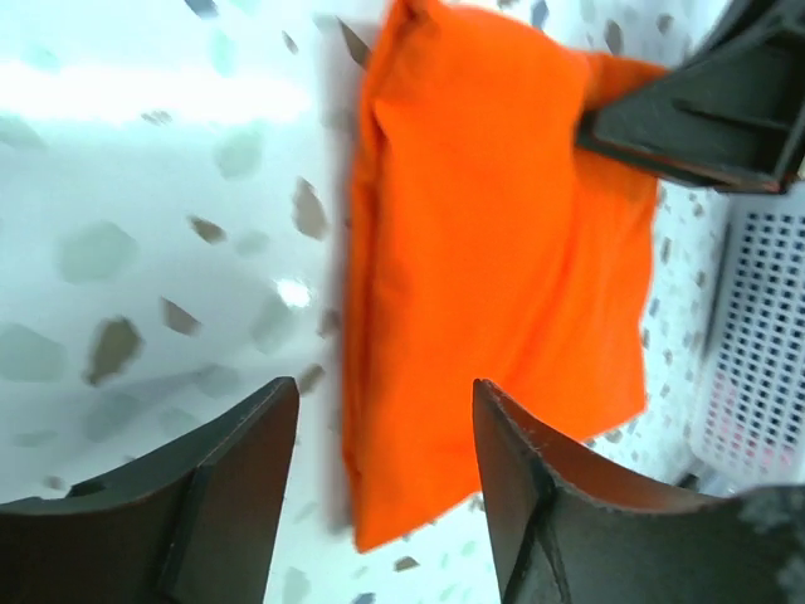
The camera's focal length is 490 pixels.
Query: How far is the orange cloth @ (501, 242) from the end of the gripper fingers, in centimeters? No need to be exact.
Result: 9
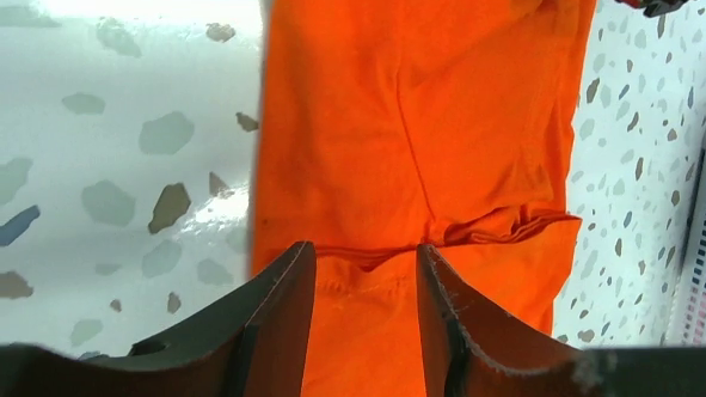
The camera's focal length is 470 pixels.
Query: How far is the orange cloth @ (428, 40) from the end of the gripper fingers, in centimeters? No need to be exact.
Result: 12
